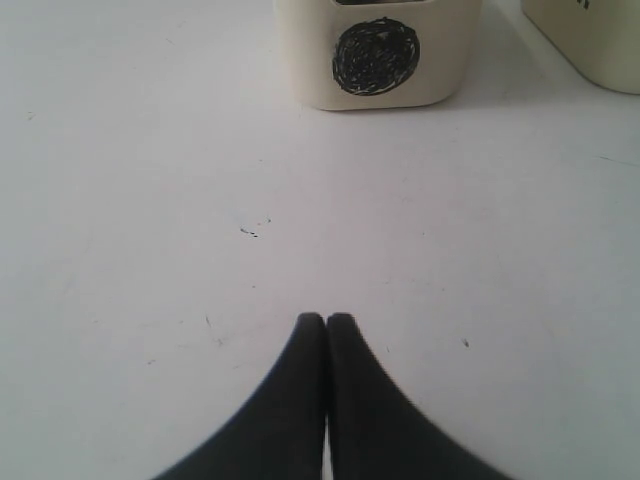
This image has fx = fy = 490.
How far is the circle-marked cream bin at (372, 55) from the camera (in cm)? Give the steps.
Physical size ≈ 15.0 cm
Edges: (285, 55), (468, 55)
Size in pixels = 468 − 285 = 183 px
Depth = focal length × physical size ÷ size in pixels = 490 × 15.0 ÷ 183 = 40.2 cm
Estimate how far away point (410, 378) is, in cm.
24.3
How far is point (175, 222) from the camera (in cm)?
33.3
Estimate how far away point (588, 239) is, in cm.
30.9
